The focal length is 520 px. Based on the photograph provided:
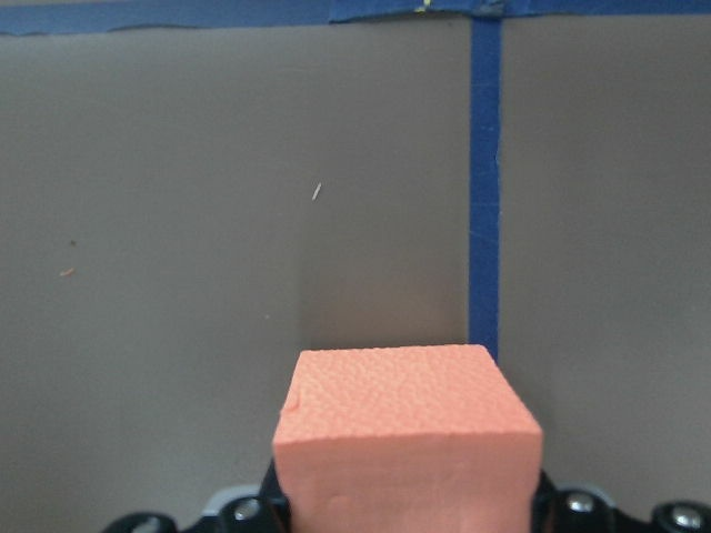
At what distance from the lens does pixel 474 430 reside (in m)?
0.120

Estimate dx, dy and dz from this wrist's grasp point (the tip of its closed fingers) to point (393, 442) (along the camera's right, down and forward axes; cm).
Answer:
(-0.3, -1.7, -4.1)

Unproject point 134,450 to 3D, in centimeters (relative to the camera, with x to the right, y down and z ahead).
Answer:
(-7.8, 6.4, 18.0)

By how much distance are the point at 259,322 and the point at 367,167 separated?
64 millimetres

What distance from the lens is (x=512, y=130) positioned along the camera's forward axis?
170 millimetres

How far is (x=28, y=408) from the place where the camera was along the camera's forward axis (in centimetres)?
17.9

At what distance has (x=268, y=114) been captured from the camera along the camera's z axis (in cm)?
17.0

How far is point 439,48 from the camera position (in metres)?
0.168

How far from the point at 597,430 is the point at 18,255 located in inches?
8.13

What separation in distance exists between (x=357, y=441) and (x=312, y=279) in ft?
0.223

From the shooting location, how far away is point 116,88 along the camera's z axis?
17.0 cm

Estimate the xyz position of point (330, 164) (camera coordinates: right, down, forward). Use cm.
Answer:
(-0.9, -3.4, 17.1)

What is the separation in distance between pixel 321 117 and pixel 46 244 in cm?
10.2

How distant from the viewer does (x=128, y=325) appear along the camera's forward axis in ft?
0.579

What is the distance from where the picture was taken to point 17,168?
0.564 feet

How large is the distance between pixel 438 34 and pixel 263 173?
7.3 centimetres

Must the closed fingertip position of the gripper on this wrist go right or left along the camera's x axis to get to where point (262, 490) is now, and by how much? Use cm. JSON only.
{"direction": "left", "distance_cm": 3.4}

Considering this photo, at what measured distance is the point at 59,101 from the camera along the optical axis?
0.170 meters

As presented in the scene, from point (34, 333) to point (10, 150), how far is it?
6.2cm

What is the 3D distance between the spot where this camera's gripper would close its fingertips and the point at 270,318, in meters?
0.060

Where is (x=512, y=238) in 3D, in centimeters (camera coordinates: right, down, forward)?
(5.2, -1.0, 17.3)

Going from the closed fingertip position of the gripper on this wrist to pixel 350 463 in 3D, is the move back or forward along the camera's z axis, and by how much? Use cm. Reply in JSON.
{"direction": "back", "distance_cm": 4.1}
